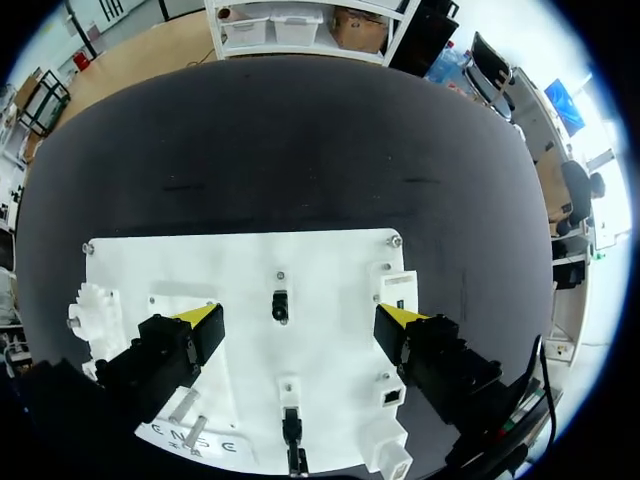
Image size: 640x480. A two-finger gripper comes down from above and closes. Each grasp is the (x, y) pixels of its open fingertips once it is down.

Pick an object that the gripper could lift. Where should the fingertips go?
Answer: [[257, 301], [305, 302]]

